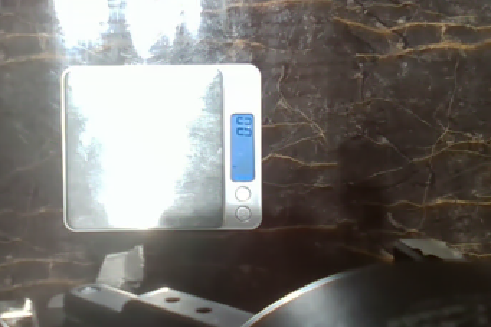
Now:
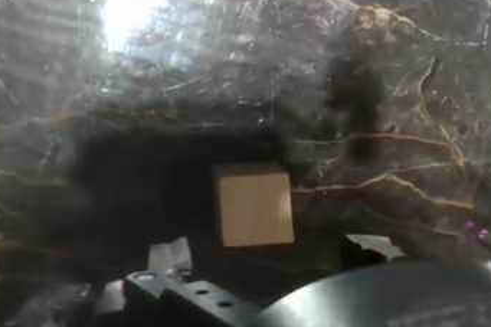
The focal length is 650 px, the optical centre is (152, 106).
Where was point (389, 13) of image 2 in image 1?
out of view
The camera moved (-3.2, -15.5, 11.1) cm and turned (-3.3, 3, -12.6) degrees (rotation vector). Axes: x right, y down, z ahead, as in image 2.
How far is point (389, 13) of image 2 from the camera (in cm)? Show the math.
Same point in image 1: out of view, so can't triangulate
Estimated depth ≈ 30.0 cm
